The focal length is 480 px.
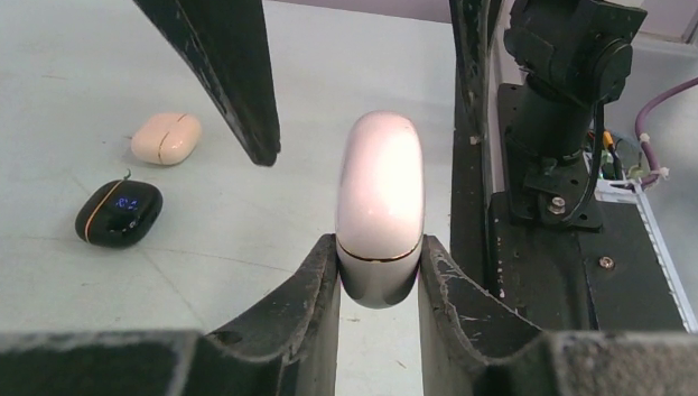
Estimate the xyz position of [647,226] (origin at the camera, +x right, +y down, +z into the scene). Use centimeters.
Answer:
(23.1, 2.2, 35.2)

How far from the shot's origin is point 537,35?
33.0 cm

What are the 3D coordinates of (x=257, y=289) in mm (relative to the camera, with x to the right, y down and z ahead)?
(-57, 58, 311)

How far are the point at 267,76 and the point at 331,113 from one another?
293mm

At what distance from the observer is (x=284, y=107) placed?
1.520 feet

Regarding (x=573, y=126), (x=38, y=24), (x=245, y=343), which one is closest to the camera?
(x=245, y=343)

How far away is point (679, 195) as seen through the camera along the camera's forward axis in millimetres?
384

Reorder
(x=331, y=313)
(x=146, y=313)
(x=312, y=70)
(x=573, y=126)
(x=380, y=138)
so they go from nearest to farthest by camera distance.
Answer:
(x=331, y=313), (x=380, y=138), (x=146, y=313), (x=573, y=126), (x=312, y=70)

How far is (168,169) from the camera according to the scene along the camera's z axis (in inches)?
15.46

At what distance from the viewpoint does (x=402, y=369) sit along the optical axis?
274 millimetres

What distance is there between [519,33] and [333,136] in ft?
0.585

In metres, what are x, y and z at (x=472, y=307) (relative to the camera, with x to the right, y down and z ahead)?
(0.023, 0.021, 0.089)

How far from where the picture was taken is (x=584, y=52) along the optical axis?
30.6 cm

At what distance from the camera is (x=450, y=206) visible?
1.247ft

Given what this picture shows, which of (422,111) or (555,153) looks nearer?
(555,153)

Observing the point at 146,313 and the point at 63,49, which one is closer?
the point at 146,313

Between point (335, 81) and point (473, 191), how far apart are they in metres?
0.196

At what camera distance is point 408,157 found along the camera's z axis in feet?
0.408

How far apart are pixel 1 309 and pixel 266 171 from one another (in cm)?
18.7

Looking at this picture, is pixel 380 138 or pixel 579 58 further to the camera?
pixel 579 58

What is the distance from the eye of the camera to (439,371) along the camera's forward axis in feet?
0.280

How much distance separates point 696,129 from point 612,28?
247 millimetres

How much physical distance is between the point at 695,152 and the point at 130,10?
649 mm
